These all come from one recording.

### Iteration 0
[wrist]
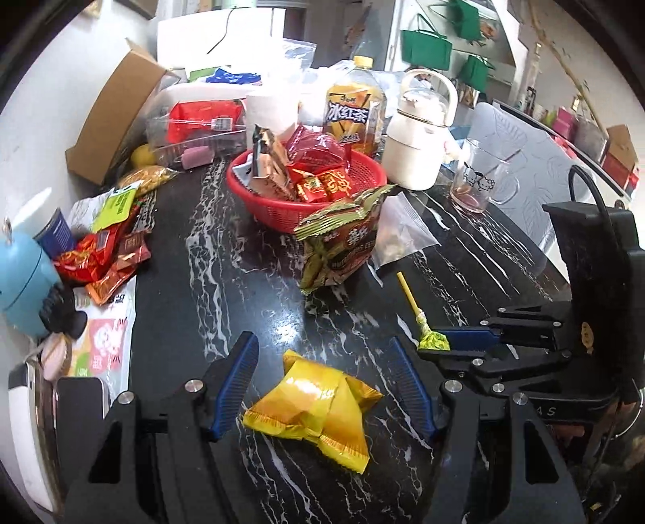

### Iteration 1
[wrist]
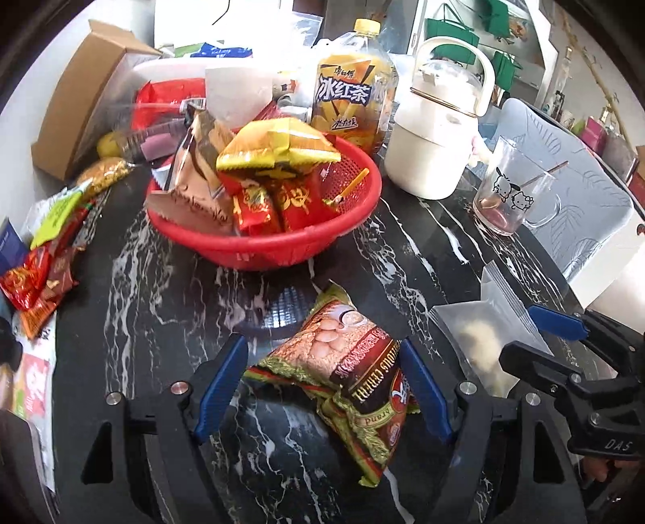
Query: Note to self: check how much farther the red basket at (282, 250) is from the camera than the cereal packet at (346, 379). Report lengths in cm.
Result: 3.4 centimeters behind.
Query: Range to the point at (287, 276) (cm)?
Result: Estimated at 17.9 centimeters.
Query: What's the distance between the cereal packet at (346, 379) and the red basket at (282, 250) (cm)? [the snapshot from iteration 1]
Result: Around 7.4 centimeters, point to point.
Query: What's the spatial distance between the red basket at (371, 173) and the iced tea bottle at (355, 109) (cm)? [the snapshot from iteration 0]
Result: Straight line: 14.4 centimeters.
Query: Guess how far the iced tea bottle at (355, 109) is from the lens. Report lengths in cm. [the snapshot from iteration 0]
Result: Roughly 32.7 centimeters.
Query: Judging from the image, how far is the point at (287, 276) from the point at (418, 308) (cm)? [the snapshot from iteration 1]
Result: 10.1 centimeters
